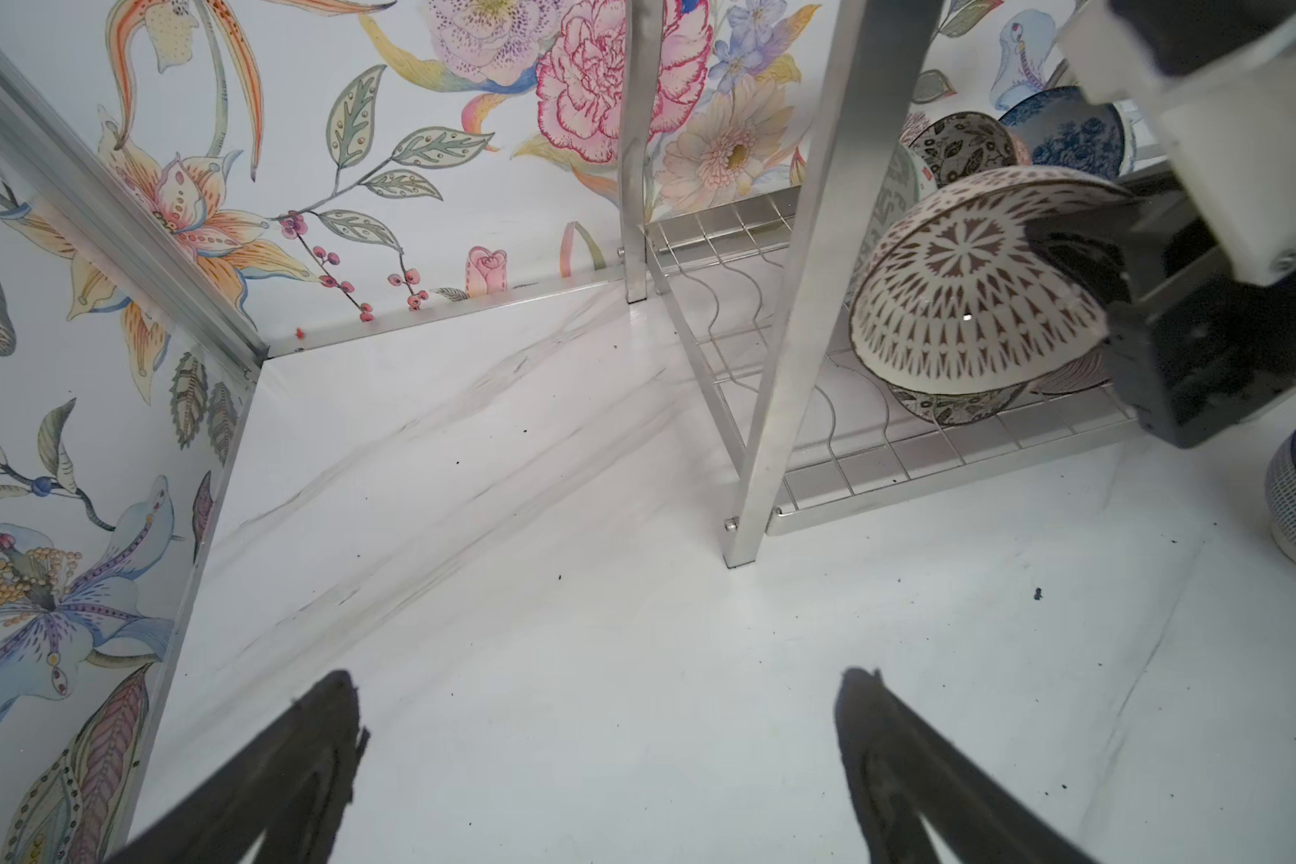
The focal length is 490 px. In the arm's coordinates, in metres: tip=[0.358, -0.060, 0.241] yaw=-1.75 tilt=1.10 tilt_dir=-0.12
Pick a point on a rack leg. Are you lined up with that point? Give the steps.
Rack leg: pixel (882, 37)
Spot straight below the gripper: (642, 772)
Offset right in the image ≈ 0.071 m
Offset up in the image ≈ 0.111 m
Image right, in the arm's axes = (cos(yaw), sin(yaw)) = (cos(-1.75), sin(-1.75)) = (-0.178, -0.984)
Image up, in the arm's axes = (-sin(yaw), cos(yaw)) = (0.984, -0.178)
Move = offset right × image right + offset up × image up = 0.071 × (-0.178, -0.984) + 0.111 × (0.984, -0.178) = (0.097, -0.090) m
Goal = tip + move = (0.358, -0.060) + (0.097, -0.090) = (0.455, -0.150) m
Length of the move = √(0.097² + (-0.090)²) = 0.132 m
Lined up (within 0.02 m)? 0.132 ≥ 0.02, so no
